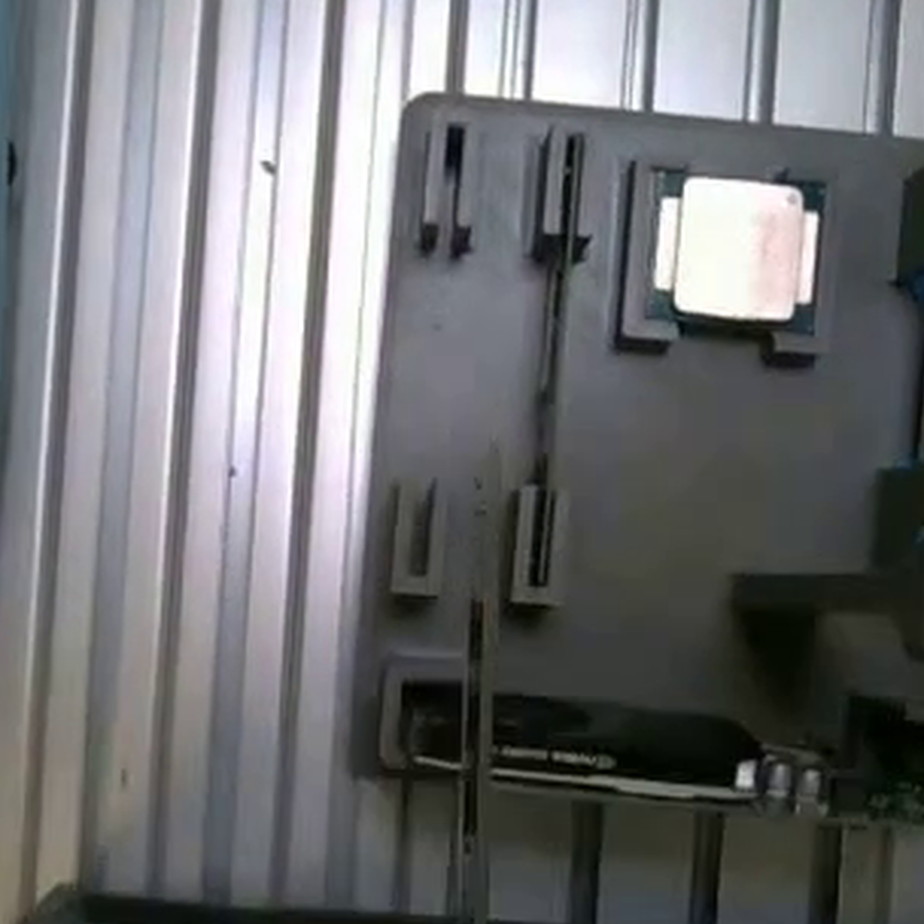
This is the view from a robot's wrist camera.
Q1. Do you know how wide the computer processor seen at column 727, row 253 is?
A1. 5.1 centimetres

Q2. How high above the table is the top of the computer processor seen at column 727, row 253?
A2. 2.4 centimetres

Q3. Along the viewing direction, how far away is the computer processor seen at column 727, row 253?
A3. 36.5 centimetres

